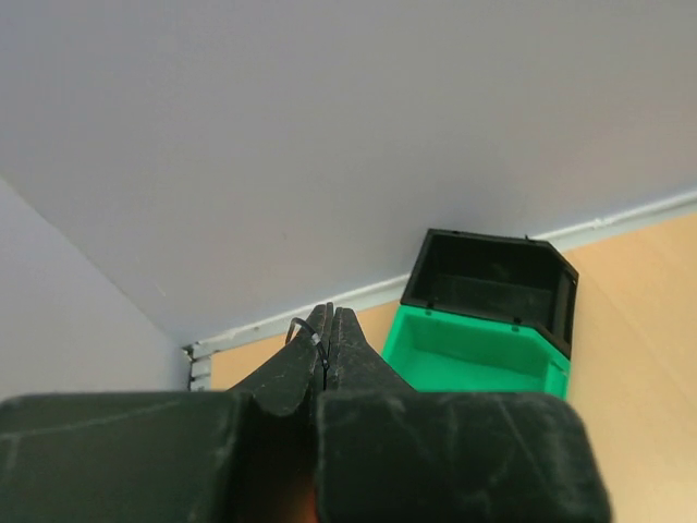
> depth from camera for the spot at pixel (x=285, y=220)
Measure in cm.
around 49.2 centimetres
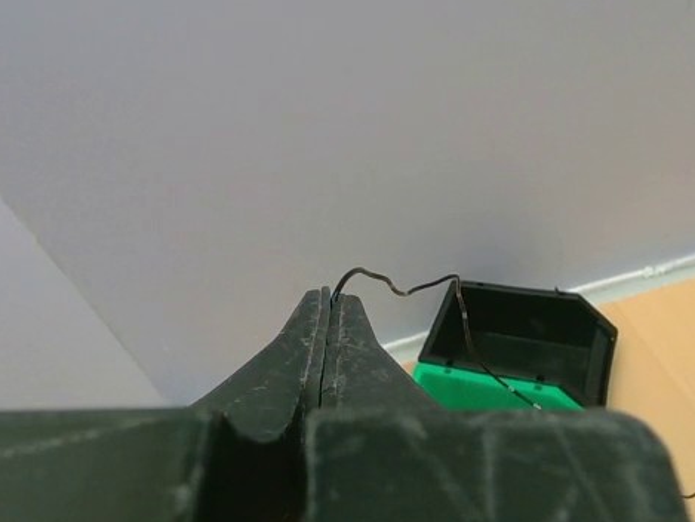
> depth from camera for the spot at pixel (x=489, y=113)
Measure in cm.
around 54.6 centimetres
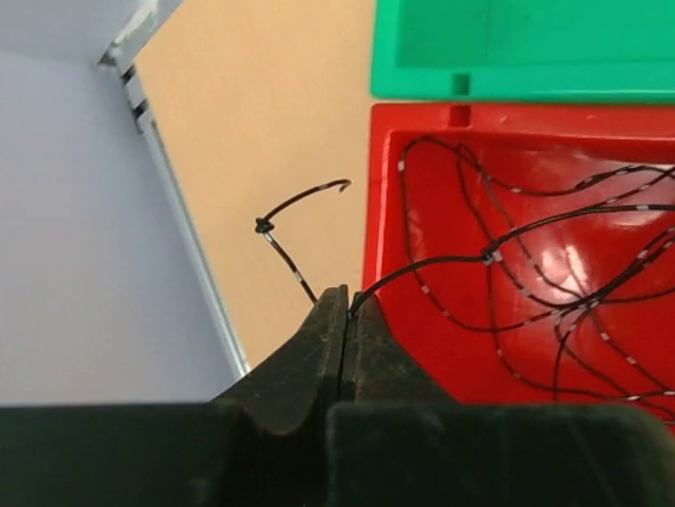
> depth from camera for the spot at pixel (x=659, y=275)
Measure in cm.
around 21.0 centimetres
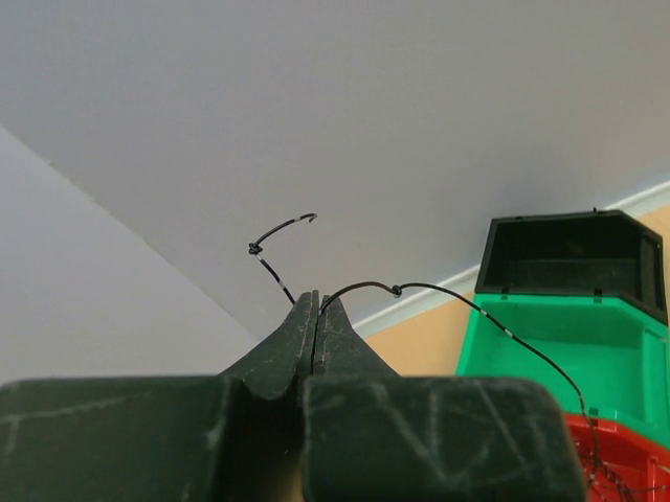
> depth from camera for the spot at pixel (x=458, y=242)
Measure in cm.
around 56.5 centimetres
